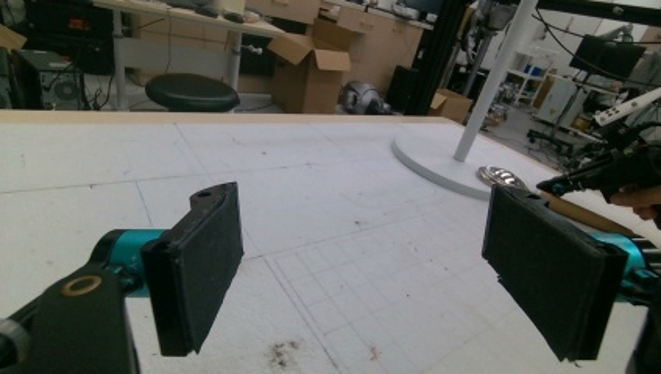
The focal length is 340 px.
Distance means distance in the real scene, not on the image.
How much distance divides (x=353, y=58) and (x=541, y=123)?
254.2 centimetres

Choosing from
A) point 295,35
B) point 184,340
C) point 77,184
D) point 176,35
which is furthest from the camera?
point 295,35

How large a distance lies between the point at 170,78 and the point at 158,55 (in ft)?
2.44

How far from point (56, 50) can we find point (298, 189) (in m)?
2.74

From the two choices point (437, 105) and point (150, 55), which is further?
point (437, 105)

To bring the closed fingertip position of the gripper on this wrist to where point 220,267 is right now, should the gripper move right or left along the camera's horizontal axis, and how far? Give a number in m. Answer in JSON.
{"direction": "left", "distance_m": 0.037}

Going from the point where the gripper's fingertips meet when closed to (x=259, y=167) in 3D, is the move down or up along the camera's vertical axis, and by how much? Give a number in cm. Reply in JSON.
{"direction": "up", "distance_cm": 2.9}

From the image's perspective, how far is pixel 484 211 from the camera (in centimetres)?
41.5

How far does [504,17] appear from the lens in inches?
125.69

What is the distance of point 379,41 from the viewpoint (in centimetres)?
311.1

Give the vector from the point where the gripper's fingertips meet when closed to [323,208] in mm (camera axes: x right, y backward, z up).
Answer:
(-17, -225, -14)

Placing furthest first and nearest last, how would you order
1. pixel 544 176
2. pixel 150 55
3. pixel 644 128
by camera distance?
pixel 150 55
pixel 544 176
pixel 644 128

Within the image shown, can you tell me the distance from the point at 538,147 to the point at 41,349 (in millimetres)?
3935

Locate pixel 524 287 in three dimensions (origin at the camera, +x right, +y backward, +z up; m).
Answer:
(0.049, -0.084, -0.025)

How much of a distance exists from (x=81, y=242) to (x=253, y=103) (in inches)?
100.25

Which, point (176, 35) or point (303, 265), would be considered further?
point (176, 35)

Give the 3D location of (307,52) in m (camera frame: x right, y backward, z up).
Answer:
(-0.153, -2.261, 0.902)

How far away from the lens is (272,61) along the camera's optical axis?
106.72 inches

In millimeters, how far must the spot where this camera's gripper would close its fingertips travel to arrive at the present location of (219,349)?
132

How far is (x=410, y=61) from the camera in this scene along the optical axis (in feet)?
11.43

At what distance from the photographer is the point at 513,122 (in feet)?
13.22

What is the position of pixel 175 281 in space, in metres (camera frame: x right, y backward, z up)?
(-0.030, -0.065, -0.018)

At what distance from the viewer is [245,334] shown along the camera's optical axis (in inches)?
7.85

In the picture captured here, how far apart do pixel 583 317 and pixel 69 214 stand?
1.004ft

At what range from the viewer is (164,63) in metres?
1.87

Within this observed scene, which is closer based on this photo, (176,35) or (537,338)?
(537,338)

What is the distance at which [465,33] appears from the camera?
3.47 m
